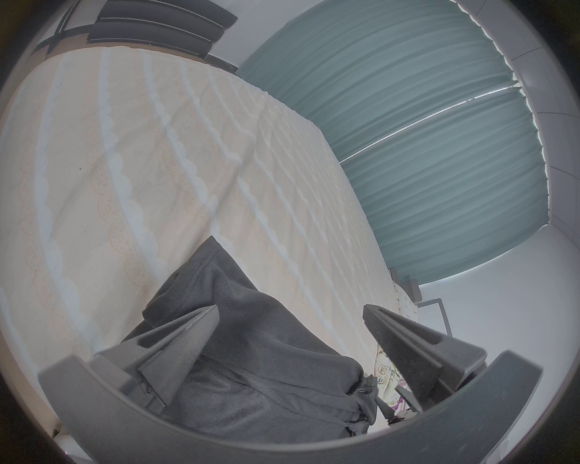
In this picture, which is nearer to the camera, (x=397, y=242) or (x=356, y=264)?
(x=356, y=264)

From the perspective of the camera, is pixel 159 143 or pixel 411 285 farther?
pixel 411 285

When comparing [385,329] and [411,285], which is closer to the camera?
[385,329]

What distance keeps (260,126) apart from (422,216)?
65.70 inches

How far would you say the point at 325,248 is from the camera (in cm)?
35.4

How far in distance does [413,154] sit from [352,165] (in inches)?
22.90

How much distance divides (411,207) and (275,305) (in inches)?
65.42

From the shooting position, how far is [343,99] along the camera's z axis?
3.730ft

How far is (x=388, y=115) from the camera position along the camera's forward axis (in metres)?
1.034

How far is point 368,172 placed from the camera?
51.98 inches

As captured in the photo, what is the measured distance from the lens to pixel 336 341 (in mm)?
266

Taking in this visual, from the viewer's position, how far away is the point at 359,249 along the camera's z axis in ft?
2.021

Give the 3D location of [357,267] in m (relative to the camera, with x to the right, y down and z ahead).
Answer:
(0.239, 0.124, 0.513)

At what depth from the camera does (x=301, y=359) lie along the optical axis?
16.3cm

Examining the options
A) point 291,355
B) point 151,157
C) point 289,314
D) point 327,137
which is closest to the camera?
point 151,157

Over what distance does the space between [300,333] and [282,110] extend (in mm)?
712

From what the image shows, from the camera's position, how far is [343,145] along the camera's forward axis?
1.318 m

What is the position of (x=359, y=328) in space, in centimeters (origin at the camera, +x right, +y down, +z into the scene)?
(19.3, 26.8, 36.9)

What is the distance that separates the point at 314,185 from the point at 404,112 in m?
1.403

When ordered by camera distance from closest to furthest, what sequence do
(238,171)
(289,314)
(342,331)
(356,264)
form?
(289,314)
(238,171)
(342,331)
(356,264)

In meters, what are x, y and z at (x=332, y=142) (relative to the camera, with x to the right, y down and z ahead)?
(0.412, -0.854, 1.343)

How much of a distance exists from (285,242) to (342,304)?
217 millimetres

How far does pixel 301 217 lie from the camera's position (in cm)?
31.7
